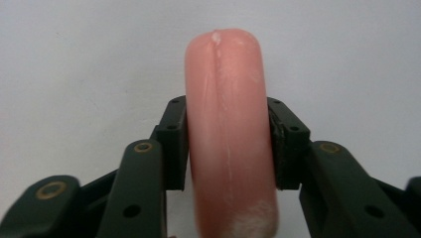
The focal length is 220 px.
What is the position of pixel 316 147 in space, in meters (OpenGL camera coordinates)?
(0.037, -0.010, -0.074)

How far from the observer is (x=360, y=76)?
131mm

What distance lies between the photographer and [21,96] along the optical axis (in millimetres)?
126

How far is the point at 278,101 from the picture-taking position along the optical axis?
9.9cm

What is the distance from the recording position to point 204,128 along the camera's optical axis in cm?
7.9

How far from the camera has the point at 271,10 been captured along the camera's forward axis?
13.5cm

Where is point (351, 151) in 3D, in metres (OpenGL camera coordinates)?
(0.084, -0.019, -0.127)

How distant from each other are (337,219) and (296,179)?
0.027 meters

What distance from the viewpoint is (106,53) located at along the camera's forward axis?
0.130 meters

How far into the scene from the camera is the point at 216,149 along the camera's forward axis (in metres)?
0.077

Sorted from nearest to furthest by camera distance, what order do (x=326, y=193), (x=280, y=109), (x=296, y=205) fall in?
(x=326, y=193) < (x=280, y=109) < (x=296, y=205)

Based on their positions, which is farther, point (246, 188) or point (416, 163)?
point (416, 163)

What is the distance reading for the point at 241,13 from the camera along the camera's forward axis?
134mm

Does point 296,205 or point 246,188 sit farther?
point 296,205

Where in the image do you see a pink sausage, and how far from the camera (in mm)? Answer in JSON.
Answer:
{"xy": [228, 134], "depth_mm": 76}

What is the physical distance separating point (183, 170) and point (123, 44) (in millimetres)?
91

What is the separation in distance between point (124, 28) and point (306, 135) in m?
0.121

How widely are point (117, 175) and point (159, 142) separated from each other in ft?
0.065
